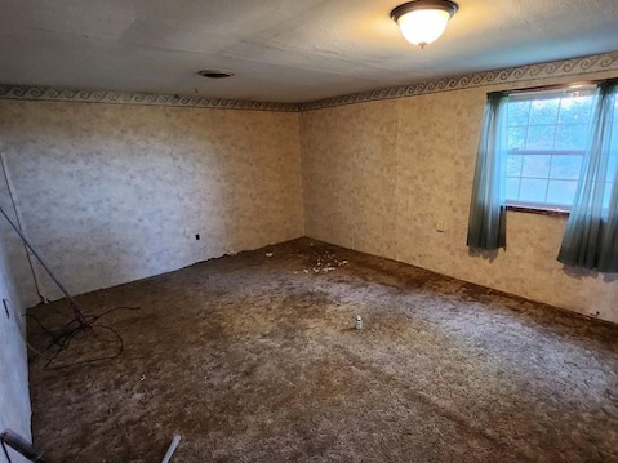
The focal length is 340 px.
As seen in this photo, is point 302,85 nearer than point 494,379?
No

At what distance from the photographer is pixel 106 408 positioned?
7.23 feet

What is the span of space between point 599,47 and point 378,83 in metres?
1.89

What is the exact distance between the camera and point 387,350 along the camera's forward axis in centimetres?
251

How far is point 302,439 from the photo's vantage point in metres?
1.83

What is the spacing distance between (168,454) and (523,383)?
2.08 meters

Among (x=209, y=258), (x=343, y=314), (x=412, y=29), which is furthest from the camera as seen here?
(x=209, y=258)

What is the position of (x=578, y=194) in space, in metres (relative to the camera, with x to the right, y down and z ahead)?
(2.18, -0.30, 2.55)

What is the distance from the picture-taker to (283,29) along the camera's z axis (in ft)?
5.97

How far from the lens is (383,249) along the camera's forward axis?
444 centimetres

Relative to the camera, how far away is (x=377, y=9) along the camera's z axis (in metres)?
1.54

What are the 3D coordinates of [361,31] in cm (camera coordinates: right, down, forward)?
(30, -111, 186)

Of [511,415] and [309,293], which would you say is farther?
[309,293]

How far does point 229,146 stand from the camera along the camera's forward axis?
15.3ft

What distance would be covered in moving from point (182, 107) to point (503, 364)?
422cm

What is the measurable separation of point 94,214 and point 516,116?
4.37m

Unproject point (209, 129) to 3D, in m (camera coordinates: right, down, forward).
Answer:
(-1.24, -1.30, 4.47)

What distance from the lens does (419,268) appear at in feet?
13.1

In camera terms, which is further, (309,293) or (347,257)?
(347,257)

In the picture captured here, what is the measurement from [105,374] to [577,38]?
3779mm

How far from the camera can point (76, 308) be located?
3051mm

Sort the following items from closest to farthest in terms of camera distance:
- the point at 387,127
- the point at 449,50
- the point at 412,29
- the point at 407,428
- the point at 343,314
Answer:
the point at 412,29 < the point at 407,428 < the point at 449,50 < the point at 343,314 < the point at 387,127

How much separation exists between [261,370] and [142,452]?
0.77 meters
